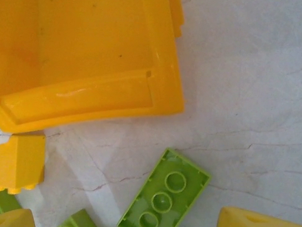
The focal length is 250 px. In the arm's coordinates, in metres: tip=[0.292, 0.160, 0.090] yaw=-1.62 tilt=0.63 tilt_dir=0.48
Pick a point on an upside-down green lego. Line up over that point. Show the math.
Upside-down green lego: pixel (165, 199)
Spot straight below the gripper: (161, 190)
Offset right in the picture: about 0.002 m
Offset up in the picture: about -0.006 m
Picture right, in the arm's axes = (cos(yaw), sin(yaw)) = (cos(-1.62), sin(-1.62)) = (-0.049, -0.999)
Picture up, in the arm's axes = (-sin(yaw), cos(yaw)) = (0.999, -0.049)
Move = offset right * picture right + offset up * picture up = 0.002 * (-0.049, -0.999) + (-0.006) * (0.999, -0.049) = (-0.006, -0.002) m
New position = tip + move = (0.292, 0.160) + (-0.006, -0.002) = (0.286, 0.158) m
Length of the move = sqrt((-0.006)^2 + (-0.002)^2) = 0.006 m
Lined up already (within 0.02 m)? 0.006 < 0.02, so yes
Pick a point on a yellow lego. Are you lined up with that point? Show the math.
Yellow lego: pixel (15, 158)
Spot straight below the gripper: (161, 190)
Offset right in the picture: about -0.099 m
Offset up in the picture: about 0.021 m
Picture right, in the arm's axes = (cos(yaw), sin(yaw)) = (cos(-1.62), sin(-1.62)) = (-0.049, -0.999)
Picture up, in the arm's axes = (-sin(yaw), cos(yaw)) = (0.999, -0.049)
Move = offset right * picture right + offset up * picture up = -0.099 * (-0.049, -0.999) + 0.021 * (0.999, -0.049) = (0.026, 0.098) m
New position = tip + move = (0.292, 0.160) + (0.026, 0.098) = (0.318, 0.258) m
Length of the move = sqrt(0.026^2 + 0.098^2) = 0.101 m
Lined up (within 0.02 m)? 0.101 >= 0.02, so no
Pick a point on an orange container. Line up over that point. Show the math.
Orange container: pixel (80, 102)
Spot straight below the gripper: (161, 190)
Offset right in the picture: about -0.040 m
Offset up in the picture: about 0.054 m
Picture right, in the arm's axes = (cos(yaw), sin(yaw)) = (cos(-1.62), sin(-1.62)) = (-0.049, -0.999)
Picture up, in the arm's axes = (-sin(yaw), cos(yaw)) = (0.999, -0.049)
Move = offset right * picture right + offset up * picture up = -0.040 * (-0.049, -0.999) + 0.054 * (0.999, -0.049) = (0.056, 0.037) m
New position = tip + move = (0.292, 0.160) + (0.056, 0.037) = (0.348, 0.197) m
Length of the move = sqrt(0.056^2 + 0.037^2) = 0.067 m
Lined up already (within 0.02 m)? 0.067 >= 0.02, so no
